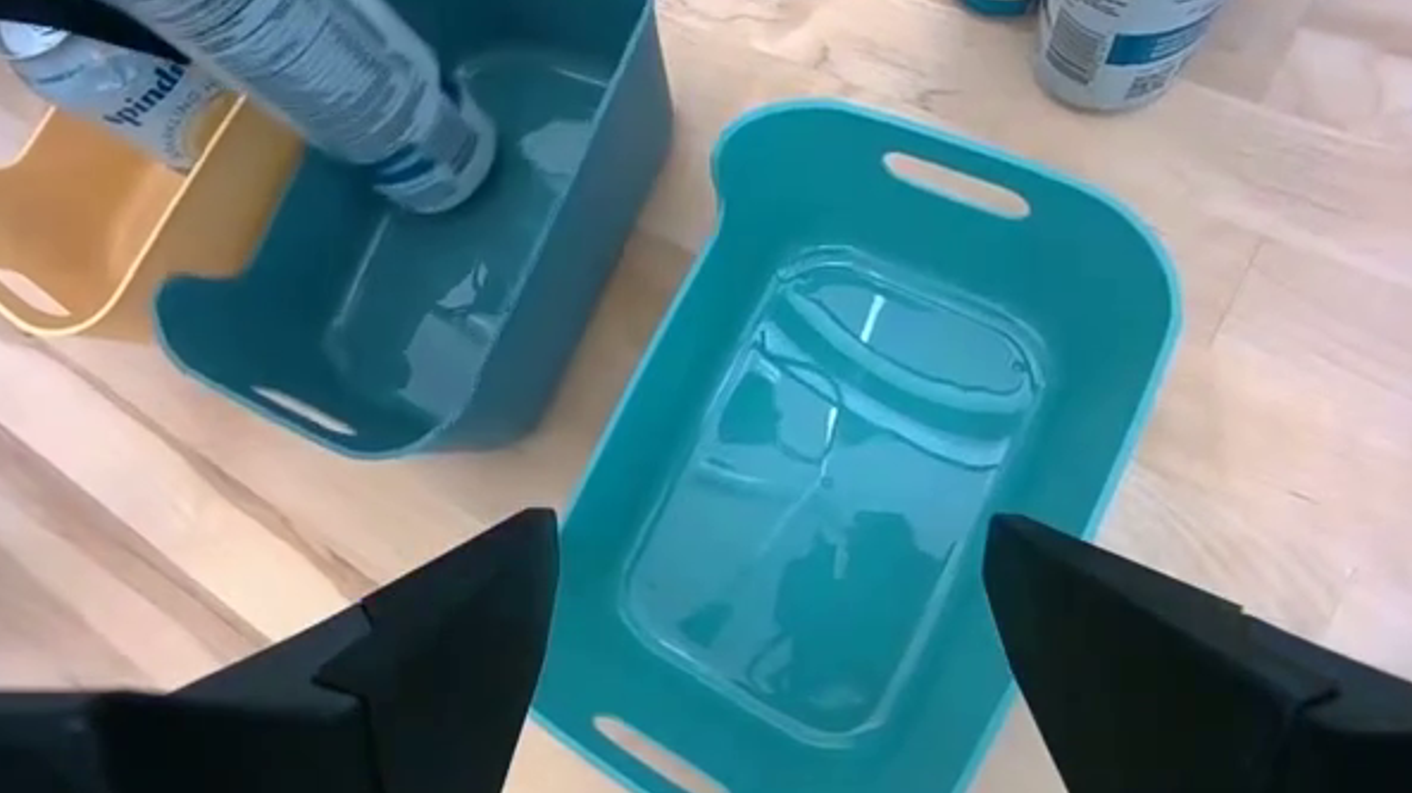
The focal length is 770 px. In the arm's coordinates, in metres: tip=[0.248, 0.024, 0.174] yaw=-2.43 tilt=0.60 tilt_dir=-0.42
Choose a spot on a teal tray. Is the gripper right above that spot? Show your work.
Teal tray: at (898, 377)
Spot straight below the gripper: (871, 537)
Error right in the picture ≈ 0.013 m
Error up in the picture ≈ 0.059 m
Picture right, in the arm's axes = (cos(yaw), sin(yaw)) = (cos(-2.43), sin(-2.43)) = (-0.757, -0.653)
Picture up, in the arm's axes = (-sin(yaw), cos(yaw)) = (0.653, -0.757)
Move = error right × picture right + error up × picture up = 0.013 × (-0.757, -0.653) + 0.059 × (0.653, -0.757) = (0.029, -0.053) m
New position = tip + move = (0.248, 0.024) + (0.029, -0.053) = (0.277, -0.029) m
Distance to move = √(0.029² + (-0.053)²) = 0.060 m
Lined up (within 0.02 m)? 0.060 ≥ 0.02, so no
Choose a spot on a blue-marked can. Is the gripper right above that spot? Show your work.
Blue-marked can: at (994, 3)
Spot straight below the gripper: (871, 537)
Error right in the picture ≈ 0.056 m
Error up in the picture ≈ 0.209 m
Picture right, in the arm's axes = (cos(yaw), sin(yaw)) = (cos(-2.43), sin(-2.43)) = (-0.757, -0.653)
Picture up, in the arm's axes = (-sin(yaw), cos(yaw)) = (0.653, -0.757)
Move = error right × picture right + error up × picture up = 0.056 × (-0.757, -0.653) + 0.209 × (0.653, -0.757) = (0.094, -0.195) m
New position = tip + move = (0.248, 0.024) + (0.094, -0.195) = (0.342, -0.171) m
Distance to move = √(0.094² + (-0.195)²) = 0.216 m
Lined up (within 0.02 m)? 0.216 ≥ 0.02, so no
